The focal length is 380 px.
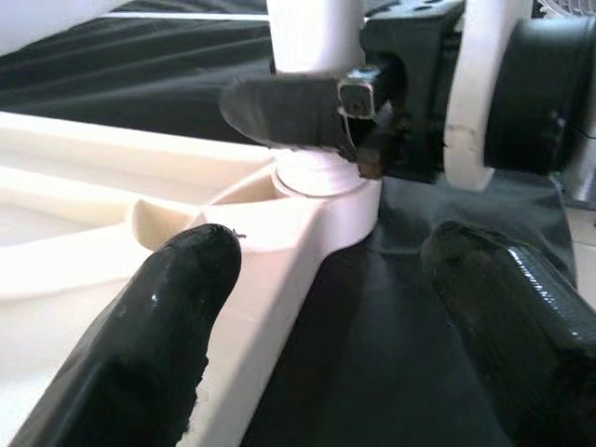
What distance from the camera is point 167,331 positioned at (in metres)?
0.063

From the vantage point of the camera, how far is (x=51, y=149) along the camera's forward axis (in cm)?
24.8

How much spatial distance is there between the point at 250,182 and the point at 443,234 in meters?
0.112

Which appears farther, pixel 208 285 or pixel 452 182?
pixel 452 182

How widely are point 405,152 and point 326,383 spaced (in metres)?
0.094

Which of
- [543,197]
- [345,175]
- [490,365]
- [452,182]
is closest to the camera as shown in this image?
[490,365]

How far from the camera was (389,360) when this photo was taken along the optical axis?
0.153m

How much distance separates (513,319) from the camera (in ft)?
0.213

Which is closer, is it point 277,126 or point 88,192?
point 277,126

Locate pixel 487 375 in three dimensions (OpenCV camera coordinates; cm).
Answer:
(3.7, 2.9, 7.3)

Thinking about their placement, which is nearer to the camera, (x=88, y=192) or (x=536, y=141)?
(x=536, y=141)

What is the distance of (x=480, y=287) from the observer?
0.074 m

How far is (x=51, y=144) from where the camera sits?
0.810 feet

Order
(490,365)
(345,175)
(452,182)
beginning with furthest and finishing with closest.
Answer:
(345,175) → (452,182) → (490,365)

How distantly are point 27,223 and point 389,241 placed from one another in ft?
0.671

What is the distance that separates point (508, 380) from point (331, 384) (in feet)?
0.305

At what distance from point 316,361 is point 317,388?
0.44 inches

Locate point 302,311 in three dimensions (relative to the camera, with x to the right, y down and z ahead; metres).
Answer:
(0.002, 0.040, 0.175)

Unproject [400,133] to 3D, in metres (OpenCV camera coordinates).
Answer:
(0.033, -0.029, 0.121)

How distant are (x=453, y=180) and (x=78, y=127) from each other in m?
0.227

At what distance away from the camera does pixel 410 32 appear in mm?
108

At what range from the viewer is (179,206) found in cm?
17.7

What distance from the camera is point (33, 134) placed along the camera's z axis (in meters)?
0.253
